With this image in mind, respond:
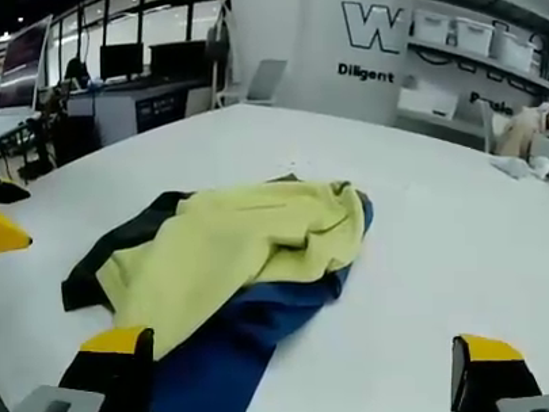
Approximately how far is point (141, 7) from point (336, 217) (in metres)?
4.62

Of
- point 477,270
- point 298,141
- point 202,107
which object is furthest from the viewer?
point 202,107

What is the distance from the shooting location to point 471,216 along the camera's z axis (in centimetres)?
42.8

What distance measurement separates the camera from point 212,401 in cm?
16.7

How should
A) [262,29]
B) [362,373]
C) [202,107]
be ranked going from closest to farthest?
[362,373], [262,29], [202,107]

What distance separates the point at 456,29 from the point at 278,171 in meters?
1.98

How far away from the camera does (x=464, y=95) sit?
2.04 m

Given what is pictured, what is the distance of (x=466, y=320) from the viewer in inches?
9.15

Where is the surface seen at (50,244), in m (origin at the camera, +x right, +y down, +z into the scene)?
(-0.306, 0.053, 0.301)

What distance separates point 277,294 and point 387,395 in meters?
0.12

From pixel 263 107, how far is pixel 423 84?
150.5cm

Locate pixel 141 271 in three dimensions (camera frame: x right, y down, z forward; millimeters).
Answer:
(-114, 56, 222)

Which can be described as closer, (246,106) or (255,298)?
(255,298)

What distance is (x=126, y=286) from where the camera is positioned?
222mm

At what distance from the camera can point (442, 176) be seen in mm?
583

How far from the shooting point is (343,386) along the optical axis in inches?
7.26

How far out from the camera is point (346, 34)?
2245 mm

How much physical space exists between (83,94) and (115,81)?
0.40m

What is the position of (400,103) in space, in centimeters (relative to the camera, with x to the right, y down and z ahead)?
(90.5, -74.5, 184.1)

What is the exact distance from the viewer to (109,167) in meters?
0.53

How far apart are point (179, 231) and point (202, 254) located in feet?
0.12

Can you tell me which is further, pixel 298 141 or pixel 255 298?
pixel 298 141

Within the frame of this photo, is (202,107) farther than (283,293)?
Yes
